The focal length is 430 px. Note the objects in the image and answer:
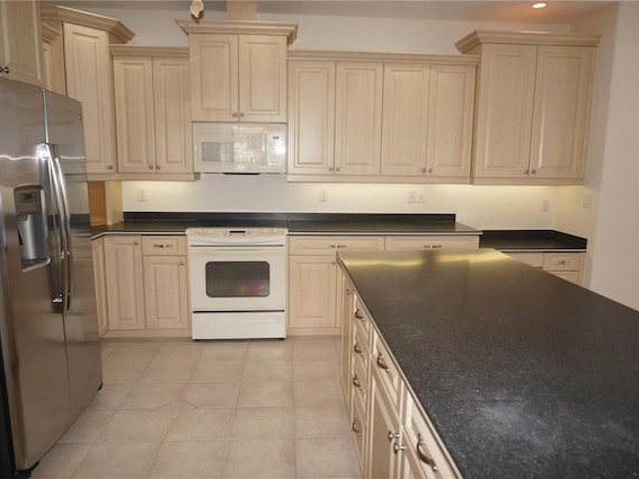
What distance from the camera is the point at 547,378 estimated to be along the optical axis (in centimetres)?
105

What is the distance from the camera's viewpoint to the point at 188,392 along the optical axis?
2.73m

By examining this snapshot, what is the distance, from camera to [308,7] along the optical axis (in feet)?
11.5

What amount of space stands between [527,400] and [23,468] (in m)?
2.12

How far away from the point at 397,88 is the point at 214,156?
1606 millimetres

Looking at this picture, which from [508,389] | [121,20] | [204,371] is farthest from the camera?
[121,20]

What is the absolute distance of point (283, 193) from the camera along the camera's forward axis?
3.95 metres

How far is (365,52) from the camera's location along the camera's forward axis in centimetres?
345

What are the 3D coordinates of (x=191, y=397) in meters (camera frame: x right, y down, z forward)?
(-0.81, 0.99, 2.68)

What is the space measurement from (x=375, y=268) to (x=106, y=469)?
1.61 meters

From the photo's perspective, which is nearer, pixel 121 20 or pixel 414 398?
pixel 414 398

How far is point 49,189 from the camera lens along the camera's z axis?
2.01 meters

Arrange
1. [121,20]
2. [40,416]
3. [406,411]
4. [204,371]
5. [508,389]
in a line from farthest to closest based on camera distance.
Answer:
[121,20]
[204,371]
[40,416]
[406,411]
[508,389]

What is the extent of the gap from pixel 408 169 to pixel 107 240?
98.8 inches

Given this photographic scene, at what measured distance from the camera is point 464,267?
2.15 meters

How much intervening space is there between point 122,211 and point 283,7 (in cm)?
227

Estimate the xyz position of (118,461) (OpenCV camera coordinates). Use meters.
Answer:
(-0.98, 1.09, 2.10)

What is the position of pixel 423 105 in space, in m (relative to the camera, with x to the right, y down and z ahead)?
(0.87, -1.12, 3.57)

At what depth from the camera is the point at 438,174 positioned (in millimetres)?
3677

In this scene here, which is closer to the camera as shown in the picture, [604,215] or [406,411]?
[406,411]

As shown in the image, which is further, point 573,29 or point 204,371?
point 573,29

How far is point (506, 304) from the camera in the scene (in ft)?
5.22

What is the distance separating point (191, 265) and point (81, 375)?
3.92ft
